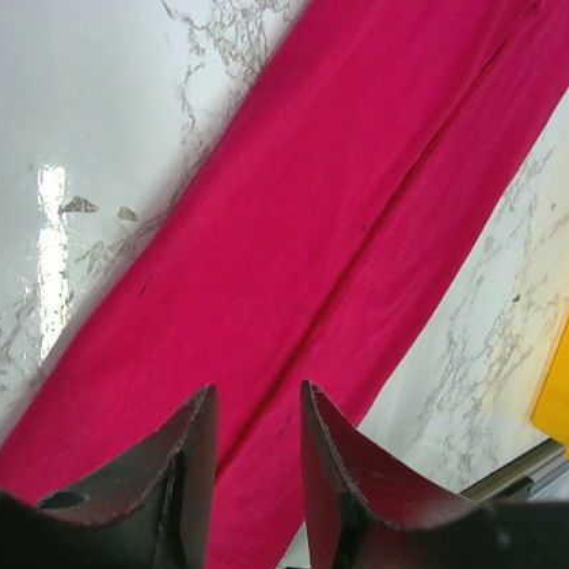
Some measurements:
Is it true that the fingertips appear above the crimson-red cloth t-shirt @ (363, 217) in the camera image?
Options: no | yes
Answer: no
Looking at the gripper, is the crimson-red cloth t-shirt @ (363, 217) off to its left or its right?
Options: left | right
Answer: right
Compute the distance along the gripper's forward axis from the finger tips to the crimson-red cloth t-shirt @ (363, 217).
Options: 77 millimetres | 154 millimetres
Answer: 154 millimetres
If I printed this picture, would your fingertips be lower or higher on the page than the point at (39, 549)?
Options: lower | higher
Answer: higher
